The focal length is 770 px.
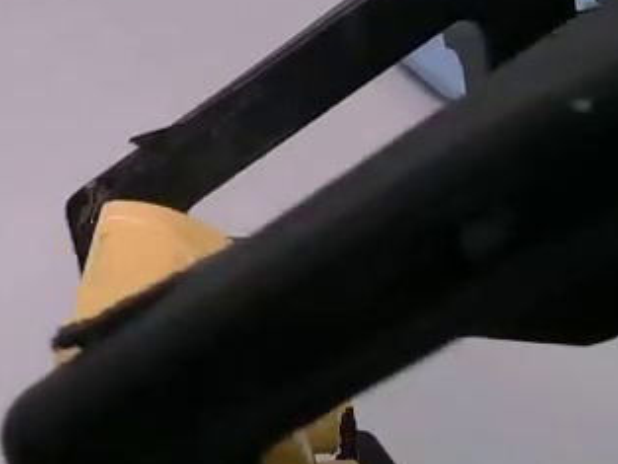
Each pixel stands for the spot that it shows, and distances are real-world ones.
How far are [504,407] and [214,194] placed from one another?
16.3cm

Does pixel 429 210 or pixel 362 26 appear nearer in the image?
pixel 429 210

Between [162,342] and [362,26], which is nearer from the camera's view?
[162,342]

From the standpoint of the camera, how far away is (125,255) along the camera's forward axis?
7.5 centimetres

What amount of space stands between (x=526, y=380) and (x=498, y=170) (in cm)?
33.2

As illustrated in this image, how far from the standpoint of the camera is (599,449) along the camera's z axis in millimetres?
347

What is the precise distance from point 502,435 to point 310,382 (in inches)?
12.28

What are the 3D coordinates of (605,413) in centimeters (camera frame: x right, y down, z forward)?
(12.9, 8.0, 35.9)

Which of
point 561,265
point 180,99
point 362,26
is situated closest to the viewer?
point 561,265

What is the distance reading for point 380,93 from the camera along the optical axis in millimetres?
460

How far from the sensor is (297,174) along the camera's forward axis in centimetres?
40.0

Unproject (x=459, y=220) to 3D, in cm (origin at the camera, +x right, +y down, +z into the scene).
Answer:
(0.9, -0.1, 4.6)

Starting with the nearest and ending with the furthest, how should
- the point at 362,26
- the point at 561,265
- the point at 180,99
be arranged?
the point at 561,265, the point at 362,26, the point at 180,99

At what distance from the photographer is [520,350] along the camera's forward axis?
1.209ft

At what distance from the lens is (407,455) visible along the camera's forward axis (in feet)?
1.047

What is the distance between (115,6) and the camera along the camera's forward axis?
0.449 metres

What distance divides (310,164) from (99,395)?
1.191 feet

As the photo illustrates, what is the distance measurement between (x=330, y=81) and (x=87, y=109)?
1.030 ft

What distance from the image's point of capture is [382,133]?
0.436 m

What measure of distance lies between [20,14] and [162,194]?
37.2 cm

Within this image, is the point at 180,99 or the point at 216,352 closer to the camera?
the point at 216,352

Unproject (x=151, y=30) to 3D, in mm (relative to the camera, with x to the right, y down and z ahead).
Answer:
(-93, -119, 442)

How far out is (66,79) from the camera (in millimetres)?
399
